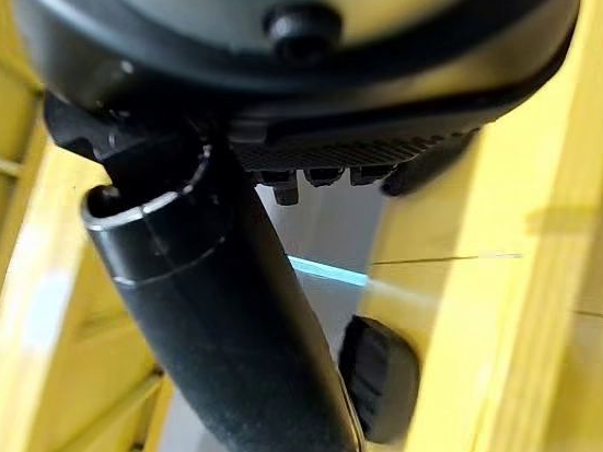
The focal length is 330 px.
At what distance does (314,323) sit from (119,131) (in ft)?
0.182

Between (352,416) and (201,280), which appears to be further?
(352,416)

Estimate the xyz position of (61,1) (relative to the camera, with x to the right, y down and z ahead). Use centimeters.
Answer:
(-3.1, -2.9, 4.4)

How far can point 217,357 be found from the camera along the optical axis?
2.53 inches

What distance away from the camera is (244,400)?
0.226ft

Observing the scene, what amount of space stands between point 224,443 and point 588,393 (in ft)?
0.958

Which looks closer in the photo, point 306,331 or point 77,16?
point 77,16

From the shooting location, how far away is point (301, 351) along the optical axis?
71mm

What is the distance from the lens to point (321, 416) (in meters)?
0.078

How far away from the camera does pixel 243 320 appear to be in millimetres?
63

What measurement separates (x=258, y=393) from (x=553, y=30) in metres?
0.084

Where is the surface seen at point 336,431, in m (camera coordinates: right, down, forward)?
(0.009, 0.053, 0.082)

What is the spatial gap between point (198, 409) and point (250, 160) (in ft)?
0.183

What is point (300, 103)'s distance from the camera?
0.055 m

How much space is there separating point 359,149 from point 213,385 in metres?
0.058

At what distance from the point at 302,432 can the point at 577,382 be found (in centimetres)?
27.2

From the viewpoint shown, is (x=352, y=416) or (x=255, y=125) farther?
(x=352, y=416)

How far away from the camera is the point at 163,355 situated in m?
0.065

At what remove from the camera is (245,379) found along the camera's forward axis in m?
0.067

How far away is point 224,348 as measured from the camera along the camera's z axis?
64 millimetres

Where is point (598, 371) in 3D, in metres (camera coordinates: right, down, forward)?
(0.216, 0.107, 0.243)
